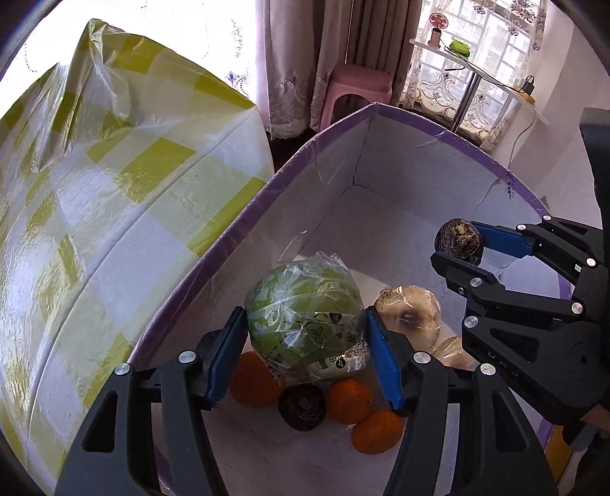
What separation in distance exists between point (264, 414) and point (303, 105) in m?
1.080

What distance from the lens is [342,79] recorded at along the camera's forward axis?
78.8 centimetres

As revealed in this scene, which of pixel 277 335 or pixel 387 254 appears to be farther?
pixel 387 254

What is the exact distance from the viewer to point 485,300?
88 mm

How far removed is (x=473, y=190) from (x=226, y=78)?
36.91 inches

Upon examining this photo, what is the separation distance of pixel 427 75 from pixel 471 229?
1643mm

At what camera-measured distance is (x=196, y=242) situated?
0.109 m

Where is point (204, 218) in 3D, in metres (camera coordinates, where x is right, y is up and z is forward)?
(-0.054, 0.018, 0.116)

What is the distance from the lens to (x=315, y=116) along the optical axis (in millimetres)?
966

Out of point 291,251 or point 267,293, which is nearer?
point 267,293

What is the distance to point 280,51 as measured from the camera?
2.070 ft

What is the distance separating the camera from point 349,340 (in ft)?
0.311

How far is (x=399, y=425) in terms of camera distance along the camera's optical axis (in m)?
0.132

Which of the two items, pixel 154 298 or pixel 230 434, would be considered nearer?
pixel 154 298

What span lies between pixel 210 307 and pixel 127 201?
94 millimetres

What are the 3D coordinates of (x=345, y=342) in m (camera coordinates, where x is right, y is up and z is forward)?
(0.017, -0.038, 0.094)

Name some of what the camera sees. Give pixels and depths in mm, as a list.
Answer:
- dark brown round fruit [301,407]: 146 mm

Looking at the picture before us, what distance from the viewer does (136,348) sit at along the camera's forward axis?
7.5 cm
